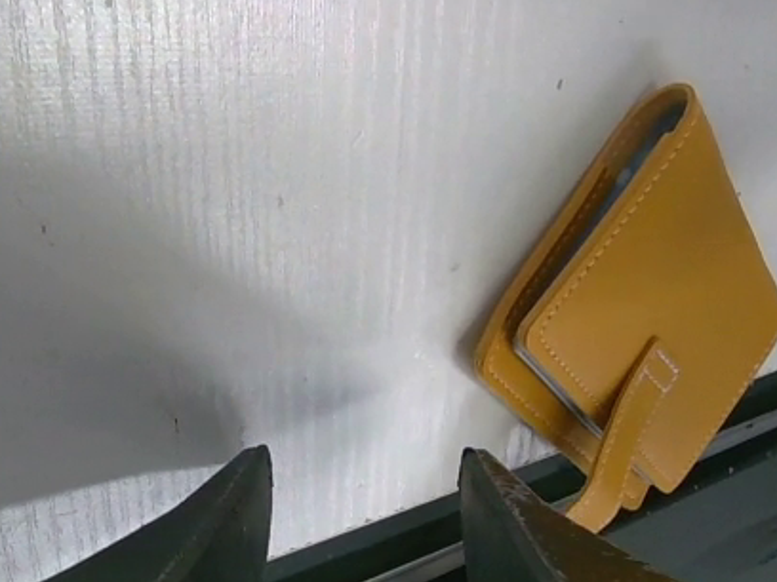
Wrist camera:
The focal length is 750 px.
Input: whats the distance to the wallet from the gripper fingers
Output: 8.3 centimeters
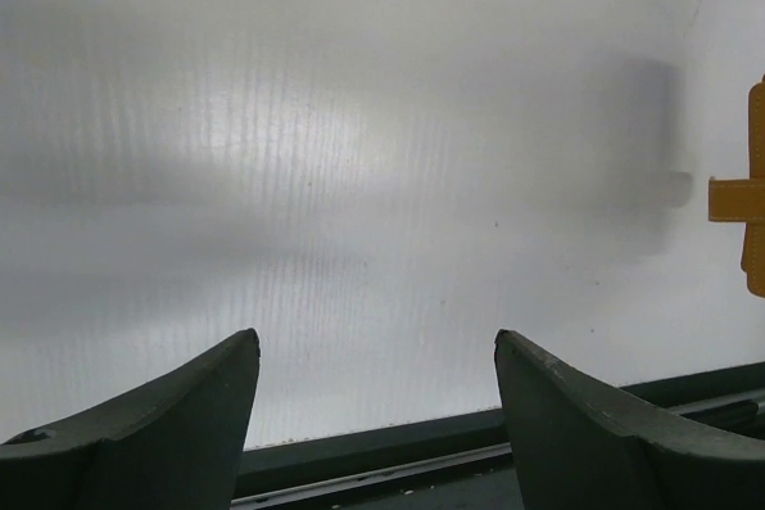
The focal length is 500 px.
Input: whats the distance to the wallet from the gripper fingers
Output: 18.1 centimeters
